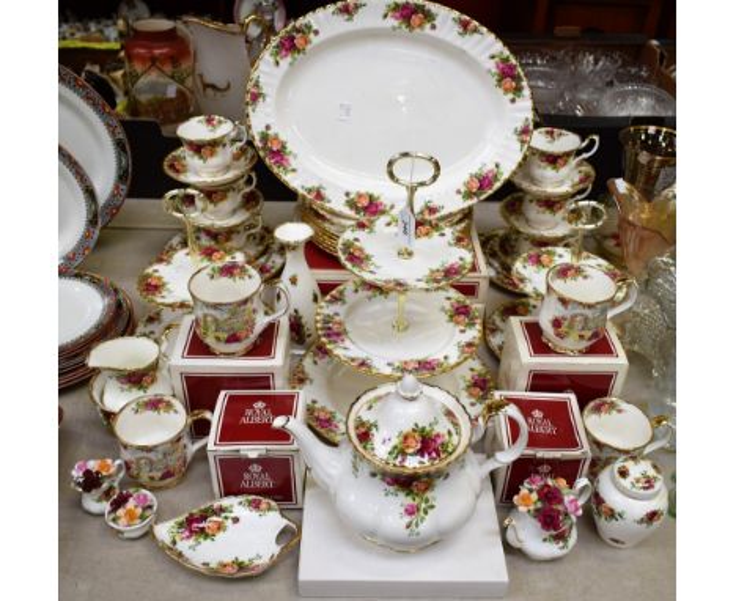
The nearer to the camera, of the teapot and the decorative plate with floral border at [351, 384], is the teapot.
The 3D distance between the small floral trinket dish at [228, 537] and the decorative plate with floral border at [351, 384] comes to 0.26 m.
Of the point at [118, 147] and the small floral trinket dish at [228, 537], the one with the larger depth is the point at [118, 147].
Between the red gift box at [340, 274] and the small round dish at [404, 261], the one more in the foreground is the small round dish.
